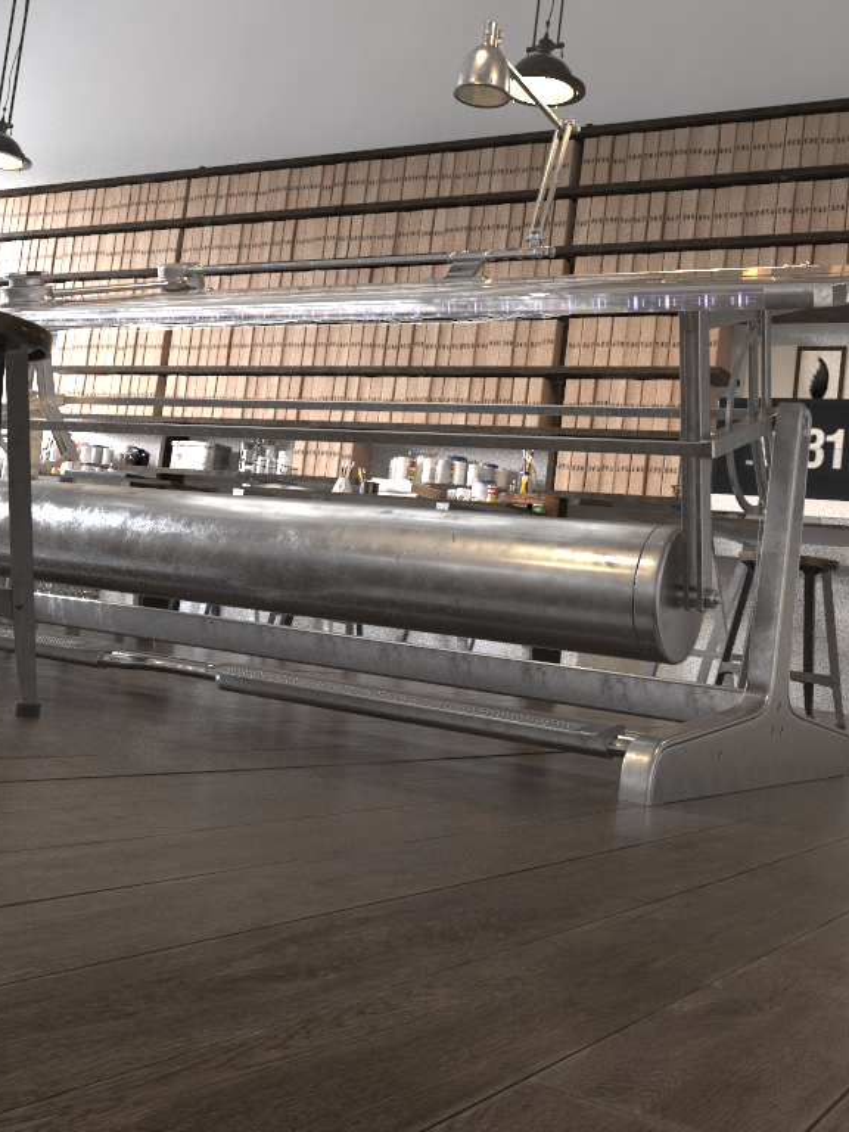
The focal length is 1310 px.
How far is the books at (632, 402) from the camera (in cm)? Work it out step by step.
Edge pixels: (635, 379), (631, 430)
True size ≈ 22.2 cm
Size in the image = √((635 − 631)² + (430 − 379)²) = 51 px
Distance from the camera = focal length × true size / size in the image = 1310 × 22.2 / 51 = 570.2 cm
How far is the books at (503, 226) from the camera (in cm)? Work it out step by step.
Edge pixels: (505, 203), (498, 250)
True size ≈ 21.9 cm
Size in the image = √((505 − 498)² + (250 − 203)²) = 48 px
Distance from the camera = focal length × true size / size in the image = 1310 × 21.9 / 48 = 597.7 cm
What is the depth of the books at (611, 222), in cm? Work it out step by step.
Edge pixels: (613, 195), (609, 243)
True size ≈ 21.5 cm
Size in the image = √((613 − 609)² + (243 − 195)²) = 48 px
Distance from the camera = focal length × true size / size in the image = 1310 × 21.5 / 48 = 586.8 cm
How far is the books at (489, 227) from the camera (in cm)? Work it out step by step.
Edge pixels: (490, 204), (485, 250)
True size ≈ 21.6 cm
Size in the image = √((490 − 485)² + (250 − 204)²) = 46 px
Distance from the camera = focal length × true size / size in the image = 1310 × 21.6 / 46 = 615.1 cm
